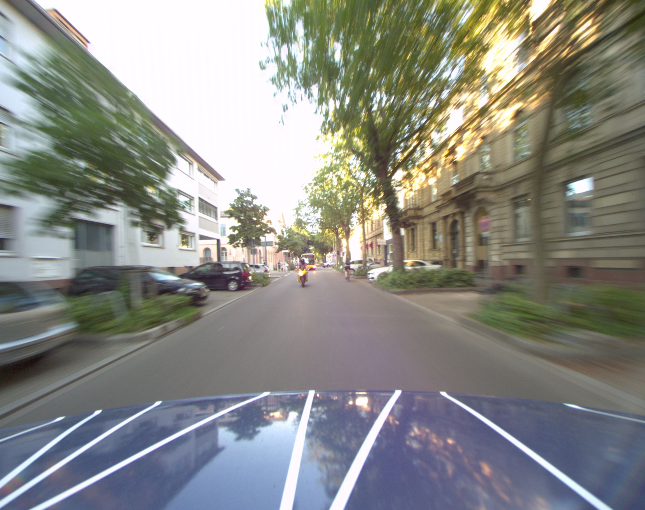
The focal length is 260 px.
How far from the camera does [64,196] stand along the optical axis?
16.1ft

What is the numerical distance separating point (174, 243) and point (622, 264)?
73.2 ft

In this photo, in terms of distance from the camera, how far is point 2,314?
10.5ft

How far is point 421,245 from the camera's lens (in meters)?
23.4

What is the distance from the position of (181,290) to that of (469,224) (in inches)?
627

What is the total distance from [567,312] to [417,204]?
2108 cm

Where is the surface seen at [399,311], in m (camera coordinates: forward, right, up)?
(7.82, 2.33, -1.73)

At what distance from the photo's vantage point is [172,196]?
21.3 ft

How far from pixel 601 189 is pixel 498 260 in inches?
204

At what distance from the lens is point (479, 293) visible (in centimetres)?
1005

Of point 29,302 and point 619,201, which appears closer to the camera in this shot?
point 29,302

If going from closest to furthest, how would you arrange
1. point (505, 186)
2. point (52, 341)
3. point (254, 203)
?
point (52, 341), point (505, 186), point (254, 203)

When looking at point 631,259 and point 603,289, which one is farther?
point 603,289

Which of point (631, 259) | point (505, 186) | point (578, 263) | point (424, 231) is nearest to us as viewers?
point (631, 259)

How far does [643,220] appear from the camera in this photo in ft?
26.1

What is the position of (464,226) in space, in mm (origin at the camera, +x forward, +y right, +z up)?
(16739, 9020, 1753)

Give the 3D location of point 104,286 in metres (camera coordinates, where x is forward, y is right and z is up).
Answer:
(7.98, -7.11, -1.05)

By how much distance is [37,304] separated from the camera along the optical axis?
3665mm

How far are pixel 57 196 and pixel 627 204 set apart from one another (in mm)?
14864

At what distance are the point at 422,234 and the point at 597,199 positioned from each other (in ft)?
46.1

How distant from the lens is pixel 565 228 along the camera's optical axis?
10432 millimetres

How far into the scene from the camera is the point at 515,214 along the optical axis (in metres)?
13.0
